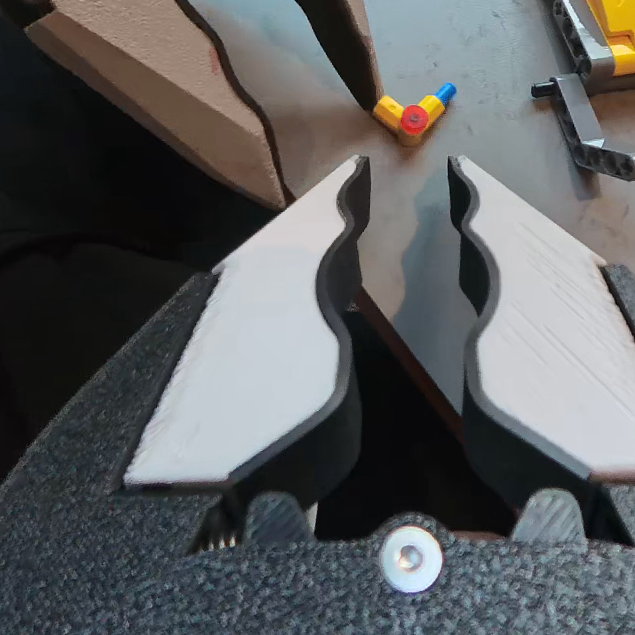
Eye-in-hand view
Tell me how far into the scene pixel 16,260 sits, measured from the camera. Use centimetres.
around 25.5 centimetres
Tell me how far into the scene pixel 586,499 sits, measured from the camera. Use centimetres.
around 6.3 centimetres
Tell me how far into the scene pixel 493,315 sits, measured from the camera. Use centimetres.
around 8.3 centimetres
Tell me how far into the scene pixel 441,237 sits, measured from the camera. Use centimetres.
around 14.7 centimetres
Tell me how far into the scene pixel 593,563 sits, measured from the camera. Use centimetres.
around 5.2 centimetres
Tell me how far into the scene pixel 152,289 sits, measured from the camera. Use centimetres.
around 25.6 centimetres
